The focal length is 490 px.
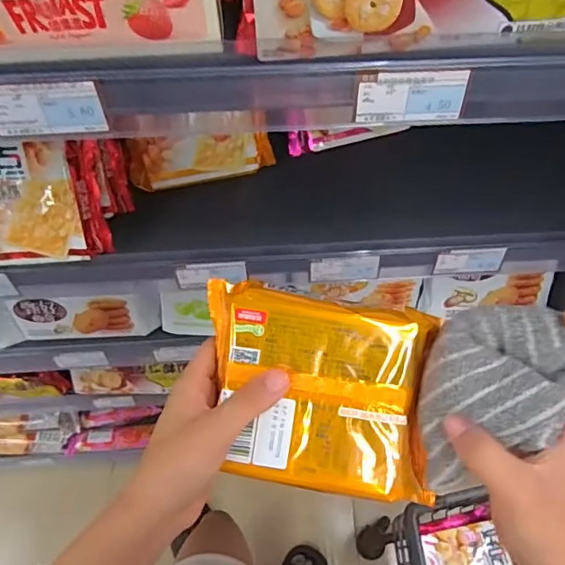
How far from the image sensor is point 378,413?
0.278m

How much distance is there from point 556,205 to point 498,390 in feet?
1.477

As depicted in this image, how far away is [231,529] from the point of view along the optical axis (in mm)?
755

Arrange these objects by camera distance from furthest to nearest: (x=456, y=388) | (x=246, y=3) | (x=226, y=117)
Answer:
1. (x=226, y=117)
2. (x=246, y=3)
3. (x=456, y=388)

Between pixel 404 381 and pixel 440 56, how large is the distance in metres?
0.214

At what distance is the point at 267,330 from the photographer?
0.937ft

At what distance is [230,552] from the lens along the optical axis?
0.721m

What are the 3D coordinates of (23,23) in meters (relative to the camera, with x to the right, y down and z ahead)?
(-0.153, -0.152, 0.307)

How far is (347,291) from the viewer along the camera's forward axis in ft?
2.116

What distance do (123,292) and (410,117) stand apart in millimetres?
439

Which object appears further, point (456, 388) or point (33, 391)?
point (33, 391)

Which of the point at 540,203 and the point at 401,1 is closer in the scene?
the point at 401,1

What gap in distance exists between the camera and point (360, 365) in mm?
280

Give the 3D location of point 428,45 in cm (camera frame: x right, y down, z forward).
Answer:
(9.5, -15.2, 32.6)

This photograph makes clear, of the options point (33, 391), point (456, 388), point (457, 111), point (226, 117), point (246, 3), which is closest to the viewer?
point (456, 388)

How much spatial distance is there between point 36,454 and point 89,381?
35.4 cm

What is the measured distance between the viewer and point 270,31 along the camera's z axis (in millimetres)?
313

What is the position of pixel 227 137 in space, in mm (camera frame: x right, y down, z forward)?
(-57, -152, 535)

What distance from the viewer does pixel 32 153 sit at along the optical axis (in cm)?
45.6

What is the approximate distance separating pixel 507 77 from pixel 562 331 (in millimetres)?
192

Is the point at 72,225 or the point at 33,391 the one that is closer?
the point at 72,225

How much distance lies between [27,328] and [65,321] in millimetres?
58

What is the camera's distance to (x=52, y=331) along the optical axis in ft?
2.272
